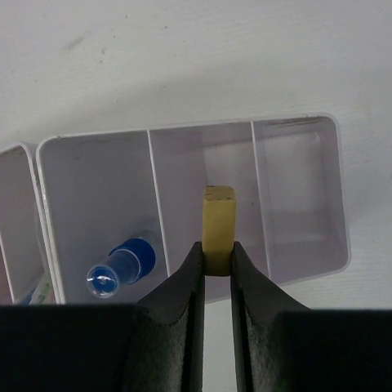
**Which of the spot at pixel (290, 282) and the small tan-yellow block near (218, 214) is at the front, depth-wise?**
small tan-yellow block near (218, 214)

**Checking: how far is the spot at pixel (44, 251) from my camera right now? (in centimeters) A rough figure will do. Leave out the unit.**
16

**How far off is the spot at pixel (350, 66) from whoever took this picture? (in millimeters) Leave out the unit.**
237

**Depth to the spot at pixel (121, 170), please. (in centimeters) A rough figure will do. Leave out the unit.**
19

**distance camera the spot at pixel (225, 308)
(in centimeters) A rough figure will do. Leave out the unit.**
28

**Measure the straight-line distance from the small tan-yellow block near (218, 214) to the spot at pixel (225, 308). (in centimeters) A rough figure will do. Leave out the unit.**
18

